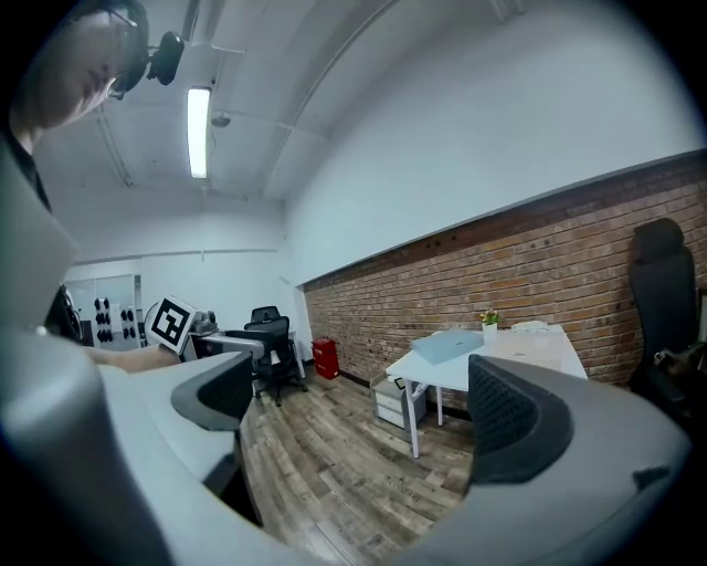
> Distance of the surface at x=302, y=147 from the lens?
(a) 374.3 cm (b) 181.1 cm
b
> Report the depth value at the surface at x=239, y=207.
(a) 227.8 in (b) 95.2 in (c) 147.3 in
b
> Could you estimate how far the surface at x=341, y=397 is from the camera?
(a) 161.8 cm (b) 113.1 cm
a
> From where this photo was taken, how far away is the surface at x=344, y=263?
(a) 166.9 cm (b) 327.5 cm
a
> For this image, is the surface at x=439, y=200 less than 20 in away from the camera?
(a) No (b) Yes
a
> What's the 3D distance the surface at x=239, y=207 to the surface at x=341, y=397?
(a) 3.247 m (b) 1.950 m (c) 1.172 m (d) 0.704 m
a
